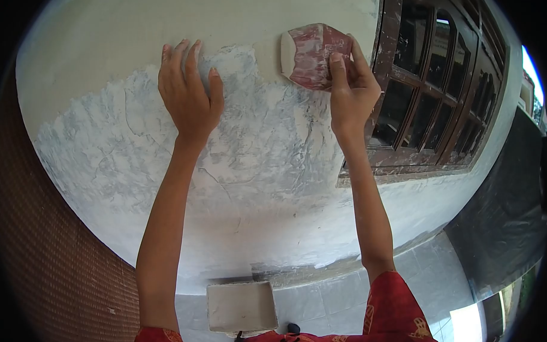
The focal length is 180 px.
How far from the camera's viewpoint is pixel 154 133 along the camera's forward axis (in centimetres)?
28.0

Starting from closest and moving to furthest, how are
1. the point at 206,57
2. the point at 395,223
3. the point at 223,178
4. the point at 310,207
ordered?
the point at 206,57 < the point at 223,178 < the point at 310,207 < the point at 395,223

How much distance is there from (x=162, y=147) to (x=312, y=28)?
1.049 feet

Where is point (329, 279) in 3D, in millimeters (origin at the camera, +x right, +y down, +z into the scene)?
(478, 922, 1316)

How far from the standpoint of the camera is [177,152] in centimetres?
26.0

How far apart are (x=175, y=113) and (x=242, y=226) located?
0.379m

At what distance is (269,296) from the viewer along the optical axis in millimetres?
845

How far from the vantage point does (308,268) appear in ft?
3.117

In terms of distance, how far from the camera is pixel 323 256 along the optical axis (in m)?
0.840

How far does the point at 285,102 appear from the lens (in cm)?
29.5

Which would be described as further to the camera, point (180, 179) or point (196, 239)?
point (196, 239)

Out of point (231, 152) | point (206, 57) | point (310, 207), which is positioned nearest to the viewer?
point (206, 57)

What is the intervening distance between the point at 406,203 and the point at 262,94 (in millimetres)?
738

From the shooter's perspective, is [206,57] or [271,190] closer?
[206,57]

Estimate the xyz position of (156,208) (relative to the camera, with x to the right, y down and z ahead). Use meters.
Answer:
(-0.169, 0.053, 0.224)

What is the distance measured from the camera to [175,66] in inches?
7.14

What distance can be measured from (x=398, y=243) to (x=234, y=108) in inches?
54.82

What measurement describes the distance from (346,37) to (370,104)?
97 mm

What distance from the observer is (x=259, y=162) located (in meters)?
0.370

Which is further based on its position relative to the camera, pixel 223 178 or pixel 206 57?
pixel 223 178

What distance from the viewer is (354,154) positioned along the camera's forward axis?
23.3 centimetres

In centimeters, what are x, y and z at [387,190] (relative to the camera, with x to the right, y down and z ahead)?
(37.6, 6.1, 52.1)

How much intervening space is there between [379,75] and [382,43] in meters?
0.075
